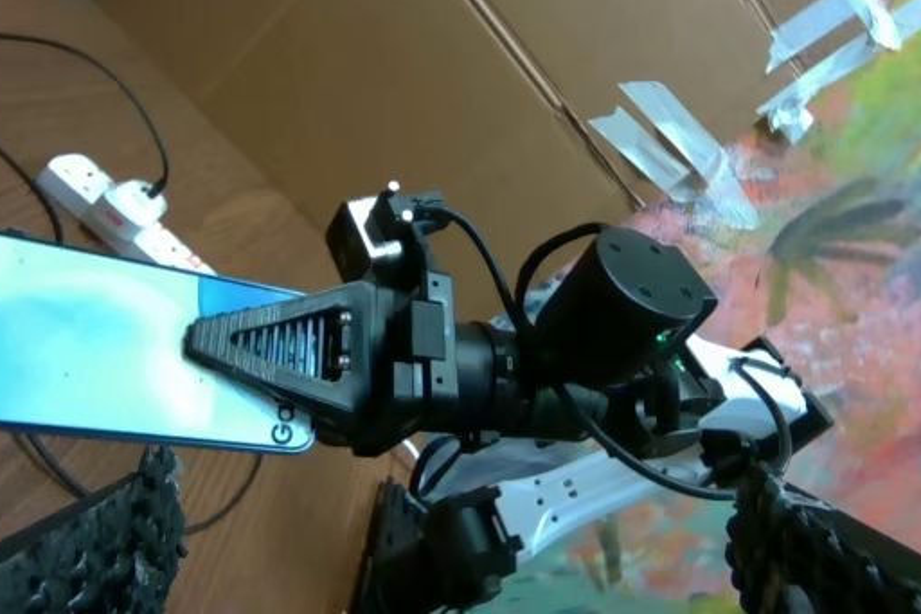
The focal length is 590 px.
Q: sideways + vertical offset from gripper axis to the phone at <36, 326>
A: 0.159 meters to the left, 0.035 meters down
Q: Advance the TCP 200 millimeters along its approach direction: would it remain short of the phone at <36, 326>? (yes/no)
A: no
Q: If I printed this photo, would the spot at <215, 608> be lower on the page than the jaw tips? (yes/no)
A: yes
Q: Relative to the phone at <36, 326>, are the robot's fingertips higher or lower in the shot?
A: lower
